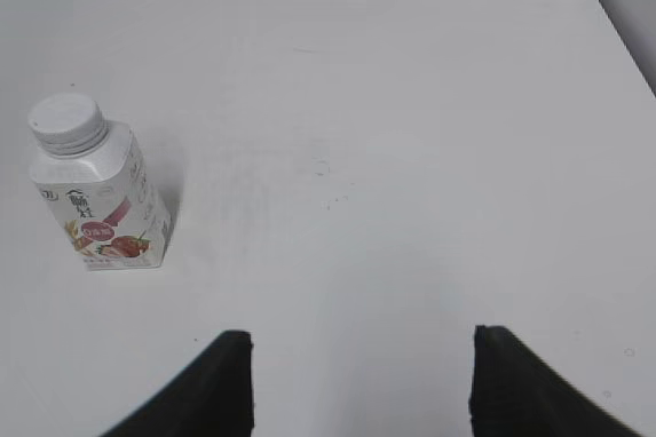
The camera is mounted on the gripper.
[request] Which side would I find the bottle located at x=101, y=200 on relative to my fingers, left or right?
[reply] Left.
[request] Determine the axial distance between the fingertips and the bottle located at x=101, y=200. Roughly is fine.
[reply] 10in.
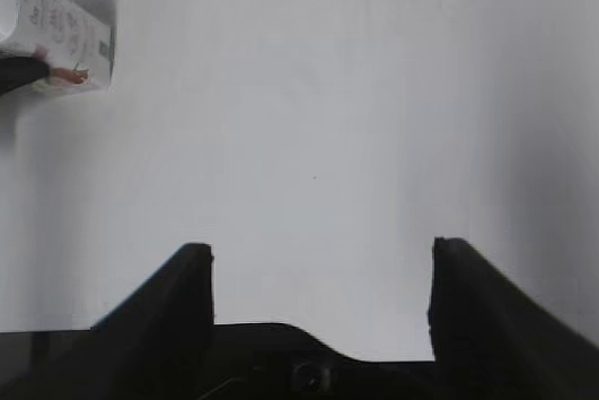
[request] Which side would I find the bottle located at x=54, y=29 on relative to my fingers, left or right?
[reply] Left.
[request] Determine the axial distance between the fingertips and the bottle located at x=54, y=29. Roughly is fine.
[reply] 11in.
